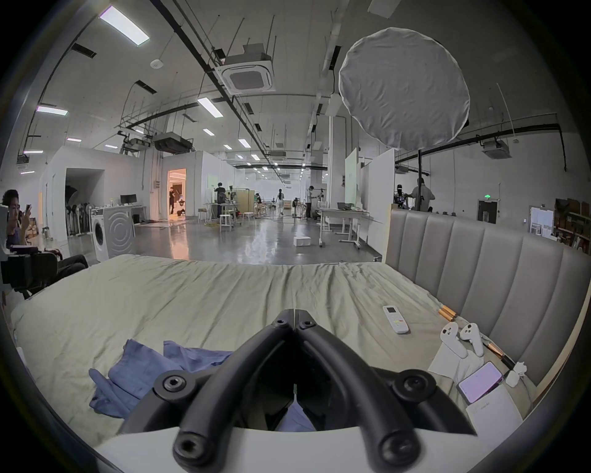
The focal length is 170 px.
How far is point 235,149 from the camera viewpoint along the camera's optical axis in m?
7.30

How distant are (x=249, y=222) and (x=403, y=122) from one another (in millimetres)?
5898

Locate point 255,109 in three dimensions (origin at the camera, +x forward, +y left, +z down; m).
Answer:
(5.739, 1.652, -5.166)

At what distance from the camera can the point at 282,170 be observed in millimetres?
7261

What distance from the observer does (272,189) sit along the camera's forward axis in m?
7.35

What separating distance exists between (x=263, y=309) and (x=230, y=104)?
17.199 feet

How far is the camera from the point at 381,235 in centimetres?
272.3

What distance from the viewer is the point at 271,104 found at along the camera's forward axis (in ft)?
18.18

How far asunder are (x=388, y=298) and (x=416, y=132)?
39.55 inches

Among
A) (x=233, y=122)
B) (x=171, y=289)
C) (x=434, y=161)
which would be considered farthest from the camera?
(x=434, y=161)

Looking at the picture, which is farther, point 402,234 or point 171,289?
point 402,234

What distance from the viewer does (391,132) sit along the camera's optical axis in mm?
915

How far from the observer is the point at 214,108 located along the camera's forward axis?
3.49 meters

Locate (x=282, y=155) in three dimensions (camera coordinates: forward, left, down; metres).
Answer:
(7.360, 0.621, -3.655)

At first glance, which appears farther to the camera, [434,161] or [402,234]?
[434,161]

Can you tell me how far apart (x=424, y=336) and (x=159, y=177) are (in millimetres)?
8920

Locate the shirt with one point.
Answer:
(150,368)

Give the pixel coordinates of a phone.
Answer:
(479, 382)

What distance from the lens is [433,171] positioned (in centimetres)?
678.8
